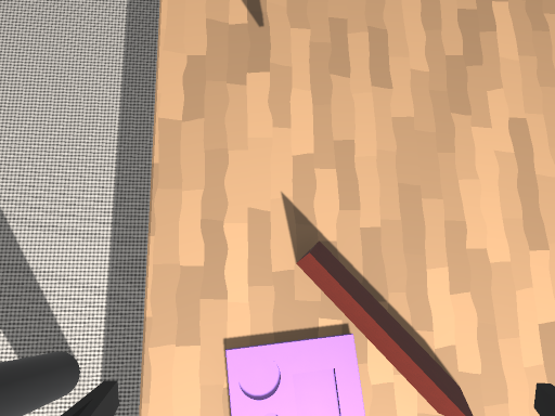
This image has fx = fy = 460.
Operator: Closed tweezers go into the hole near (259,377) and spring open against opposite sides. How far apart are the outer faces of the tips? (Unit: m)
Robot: 0.031
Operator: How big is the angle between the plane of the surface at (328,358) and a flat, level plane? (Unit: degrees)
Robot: 0
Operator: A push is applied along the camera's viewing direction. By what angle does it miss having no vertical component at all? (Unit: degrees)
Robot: 75
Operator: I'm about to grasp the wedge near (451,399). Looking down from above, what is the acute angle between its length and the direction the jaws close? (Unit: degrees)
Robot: 46
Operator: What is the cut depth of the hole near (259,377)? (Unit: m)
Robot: 0.003
